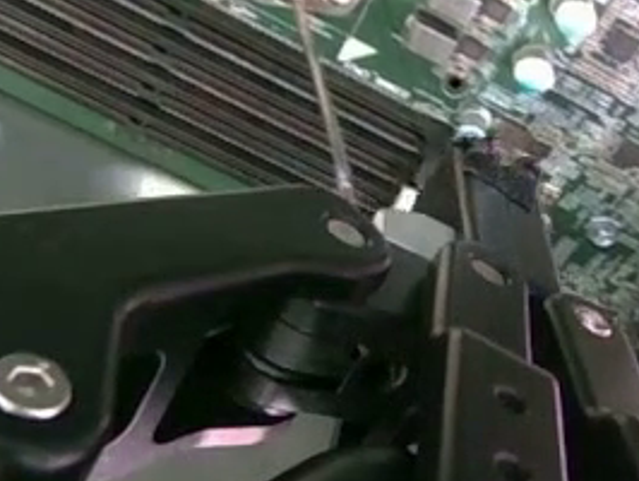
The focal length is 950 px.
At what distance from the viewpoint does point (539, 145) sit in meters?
0.218

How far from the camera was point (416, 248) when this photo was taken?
0.429ft

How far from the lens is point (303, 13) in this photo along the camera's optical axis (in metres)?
0.210

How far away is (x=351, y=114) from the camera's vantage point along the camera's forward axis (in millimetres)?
220

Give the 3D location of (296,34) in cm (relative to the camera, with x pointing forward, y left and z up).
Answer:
(21.3, 0.5, 4.5)

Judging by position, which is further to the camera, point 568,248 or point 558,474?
point 568,248

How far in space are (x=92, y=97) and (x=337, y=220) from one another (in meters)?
0.133

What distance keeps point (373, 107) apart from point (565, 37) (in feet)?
0.150

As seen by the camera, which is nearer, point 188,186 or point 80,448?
point 80,448

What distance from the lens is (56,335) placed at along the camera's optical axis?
0.081m

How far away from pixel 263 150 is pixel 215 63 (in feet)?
0.078

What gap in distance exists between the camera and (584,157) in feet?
0.713

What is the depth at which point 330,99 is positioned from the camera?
0.219 metres

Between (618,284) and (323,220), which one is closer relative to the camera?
(323,220)

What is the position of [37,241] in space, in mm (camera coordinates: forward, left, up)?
(90, 26, 0)

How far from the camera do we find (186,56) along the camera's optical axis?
221 millimetres

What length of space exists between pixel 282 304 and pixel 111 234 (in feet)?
0.071

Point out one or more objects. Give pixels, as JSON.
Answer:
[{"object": "thin wire locking lever", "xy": [335, 133]}]
